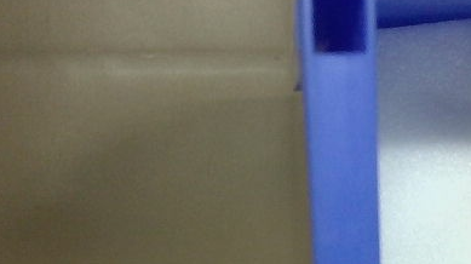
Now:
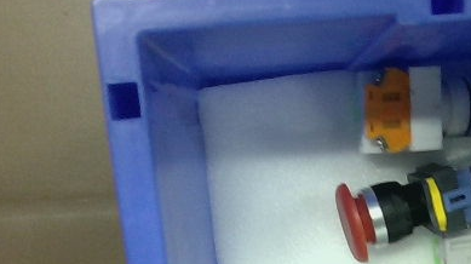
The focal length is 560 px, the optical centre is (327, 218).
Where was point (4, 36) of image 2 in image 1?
out of view
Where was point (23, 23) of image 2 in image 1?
out of view
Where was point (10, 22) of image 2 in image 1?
out of view
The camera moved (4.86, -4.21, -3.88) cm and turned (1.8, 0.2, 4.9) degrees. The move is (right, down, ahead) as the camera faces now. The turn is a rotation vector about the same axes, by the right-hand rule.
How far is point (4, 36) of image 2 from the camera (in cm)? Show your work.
Same point in image 1: out of view, so can't triangulate
Depth ≈ 25.7 cm
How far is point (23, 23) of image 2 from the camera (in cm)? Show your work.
Same point in image 1: out of view, so can't triangulate
Depth ≈ 25.7 cm
